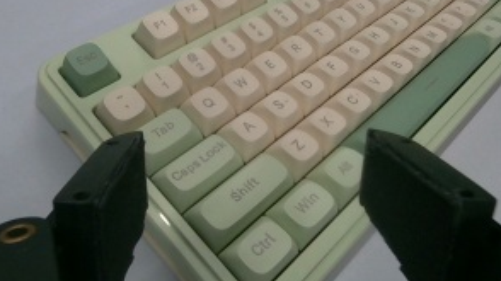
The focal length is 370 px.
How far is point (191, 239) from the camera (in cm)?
12.7
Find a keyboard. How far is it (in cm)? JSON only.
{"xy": [370, 31], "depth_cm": 19.4}
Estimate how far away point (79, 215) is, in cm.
6.7
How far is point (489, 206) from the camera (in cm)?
6.5
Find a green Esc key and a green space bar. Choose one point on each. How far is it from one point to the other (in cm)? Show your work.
Green Esc key: at (89, 74), depth ≈ 15.1 cm
Green space bar: at (408, 109), depth ≈ 16.7 cm
Gap across the image ≈ 13.9 cm
Depth gap = 16.7 - 15.1 = 1.6 cm
Total distance = √(gap across the image² + depth gap²) = √(13.9² + 1.6²) = 14.0 cm
